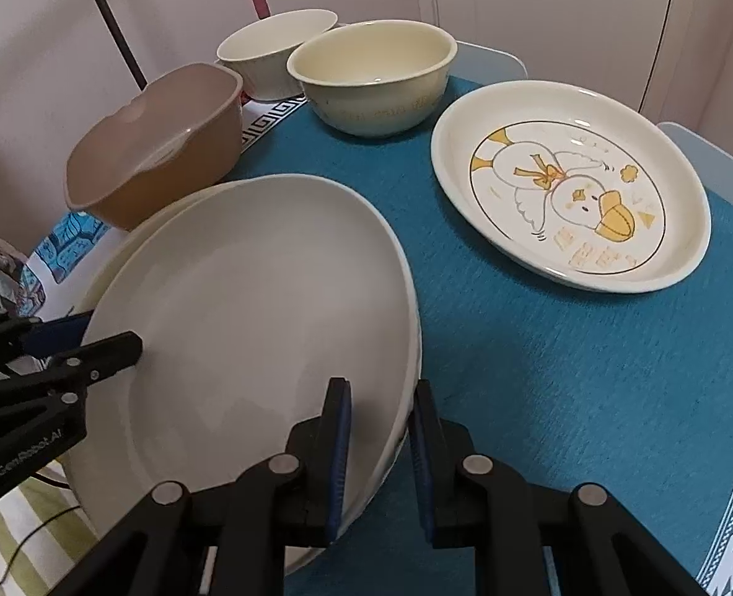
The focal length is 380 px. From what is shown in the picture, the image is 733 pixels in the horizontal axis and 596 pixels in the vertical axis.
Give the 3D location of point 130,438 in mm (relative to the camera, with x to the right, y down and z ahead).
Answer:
(-112, 66, 147)

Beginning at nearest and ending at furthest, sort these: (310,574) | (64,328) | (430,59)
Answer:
(310,574) → (64,328) → (430,59)

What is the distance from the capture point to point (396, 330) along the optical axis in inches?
5.19

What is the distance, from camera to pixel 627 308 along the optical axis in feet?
0.51

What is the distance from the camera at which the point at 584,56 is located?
83.4cm

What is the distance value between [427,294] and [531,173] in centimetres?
10.1

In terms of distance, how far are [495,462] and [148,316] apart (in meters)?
0.17

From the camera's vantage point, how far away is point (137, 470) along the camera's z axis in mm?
138

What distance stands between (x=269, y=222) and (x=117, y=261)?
0.344ft

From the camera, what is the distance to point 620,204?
18.0 cm

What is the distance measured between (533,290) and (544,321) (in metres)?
0.02

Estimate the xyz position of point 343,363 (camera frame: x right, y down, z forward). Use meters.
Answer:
(-0.009, 0.025, 0.146)

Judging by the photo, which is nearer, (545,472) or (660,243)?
(545,472)

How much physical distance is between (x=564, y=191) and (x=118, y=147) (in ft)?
1.14

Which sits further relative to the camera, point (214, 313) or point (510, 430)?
point (214, 313)

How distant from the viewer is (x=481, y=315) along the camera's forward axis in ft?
0.55

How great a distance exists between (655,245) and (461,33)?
1271 millimetres

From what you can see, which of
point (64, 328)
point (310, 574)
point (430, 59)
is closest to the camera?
point (310, 574)

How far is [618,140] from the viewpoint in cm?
19.2

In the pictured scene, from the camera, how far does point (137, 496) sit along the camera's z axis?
127 mm

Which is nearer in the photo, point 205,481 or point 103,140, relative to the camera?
point 205,481

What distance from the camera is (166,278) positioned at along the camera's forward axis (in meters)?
0.18

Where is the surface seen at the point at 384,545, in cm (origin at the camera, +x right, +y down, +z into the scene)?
(0.7, 9.7, 12.7)
